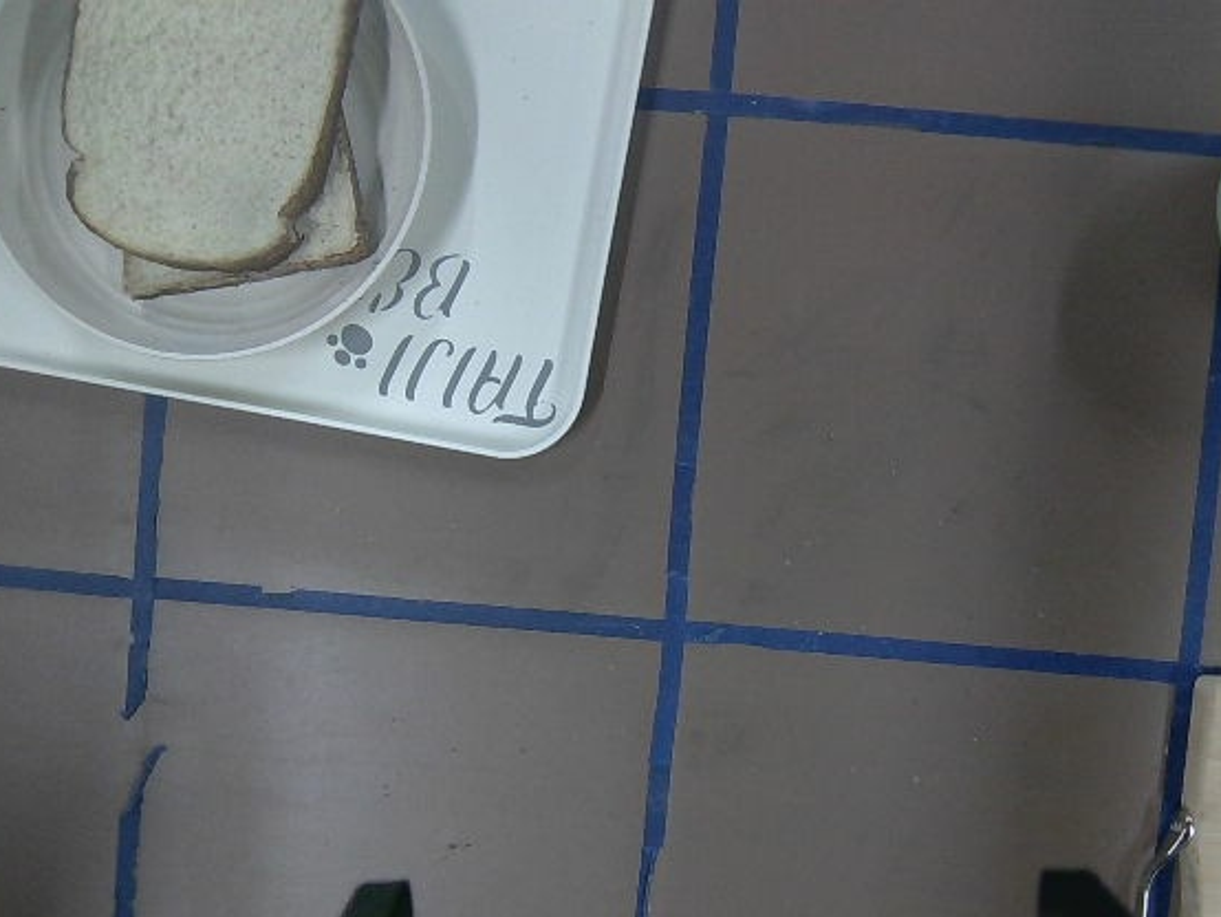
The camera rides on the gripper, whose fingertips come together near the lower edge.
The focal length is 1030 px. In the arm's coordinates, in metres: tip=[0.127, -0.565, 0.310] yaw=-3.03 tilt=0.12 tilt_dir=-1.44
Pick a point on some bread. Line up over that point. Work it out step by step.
Bread: pixel (201, 104)
Going straight down, the gripper lands at: (675, 662)
Gap right in the image ≈ -0.190 m
Gap up in the image ≈ 0.241 m
Image right, in the arm's axes = (cos(yaw), sin(yaw)) = (cos(-3.03), sin(-3.03)) = (-0.994, -0.111)
Image up, in the arm's axes = (-sin(yaw), cos(yaw)) = (0.111, -0.994)
Move = gap right × image right + gap up × image up = -0.190 × (-0.994, -0.111) + 0.241 × (0.111, -0.994) = (0.216, -0.218) m
Target = tip + move = (0.127, -0.565) + (0.216, -0.218) = (0.343, -0.783) m
Distance to move = √(0.216² + (-0.218)²) = 0.307 m
Lined up to begin with (within 0.02 m)? 0.307 ≥ 0.02, so no
